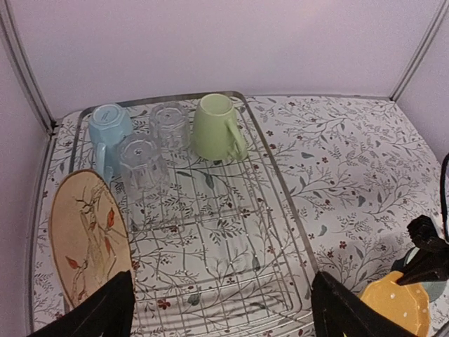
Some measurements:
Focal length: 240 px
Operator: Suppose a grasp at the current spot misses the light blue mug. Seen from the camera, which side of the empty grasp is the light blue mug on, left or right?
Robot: left
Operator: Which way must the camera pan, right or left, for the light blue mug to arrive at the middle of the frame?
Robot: left
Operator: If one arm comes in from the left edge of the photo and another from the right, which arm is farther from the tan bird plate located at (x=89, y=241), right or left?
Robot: right
